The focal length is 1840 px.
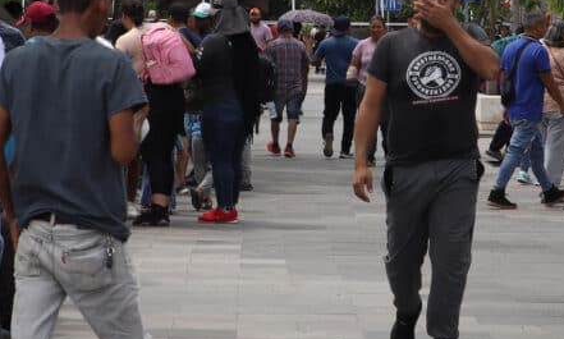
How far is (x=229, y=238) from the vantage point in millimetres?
13888

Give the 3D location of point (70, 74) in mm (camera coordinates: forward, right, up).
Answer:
(5731, -657, 295)

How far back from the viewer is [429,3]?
7895 millimetres

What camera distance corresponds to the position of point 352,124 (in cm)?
2280

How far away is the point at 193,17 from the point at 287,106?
730 cm

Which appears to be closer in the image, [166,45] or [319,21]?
[166,45]

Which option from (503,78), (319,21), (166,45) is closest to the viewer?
(166,45)

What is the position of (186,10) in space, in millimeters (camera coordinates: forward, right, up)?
(16075, -839, 1387)

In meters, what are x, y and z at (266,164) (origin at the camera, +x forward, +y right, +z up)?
(21.79, -0.18, 0.06)

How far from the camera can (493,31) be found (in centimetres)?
3348

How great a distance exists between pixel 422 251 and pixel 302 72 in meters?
14.3

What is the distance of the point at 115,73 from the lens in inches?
225

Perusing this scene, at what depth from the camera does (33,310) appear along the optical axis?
5.79 m

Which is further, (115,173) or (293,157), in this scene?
(293,157)

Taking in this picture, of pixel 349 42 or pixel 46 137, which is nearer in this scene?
pixel 46 137

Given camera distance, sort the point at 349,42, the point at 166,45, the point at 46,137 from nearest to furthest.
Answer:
the point at 46,137 → the point at 166,45 → the point at 349,42

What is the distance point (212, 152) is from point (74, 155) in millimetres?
9132

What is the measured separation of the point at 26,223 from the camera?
582cm

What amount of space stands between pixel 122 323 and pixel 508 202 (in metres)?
11.3

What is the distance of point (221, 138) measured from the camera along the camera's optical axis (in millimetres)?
14667

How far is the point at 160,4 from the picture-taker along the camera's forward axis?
63.5 metres

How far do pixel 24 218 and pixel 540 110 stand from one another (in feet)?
37.8

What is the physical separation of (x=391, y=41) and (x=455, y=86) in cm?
35
